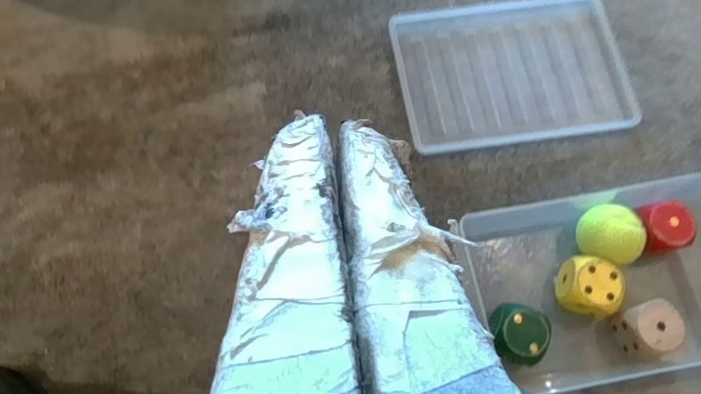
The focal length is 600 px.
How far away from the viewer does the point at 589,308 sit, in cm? Depth: 64.0 centimeters.
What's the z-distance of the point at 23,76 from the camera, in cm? The point at 23,76 sits about 70.0 centimeters away.
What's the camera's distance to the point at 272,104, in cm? Close to 71.8 centimeters.
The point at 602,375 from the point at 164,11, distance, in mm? Around 662 millimeters, point to point.
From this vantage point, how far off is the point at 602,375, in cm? Roughly 66.2 centimeters.
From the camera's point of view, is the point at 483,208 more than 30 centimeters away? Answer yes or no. Yes
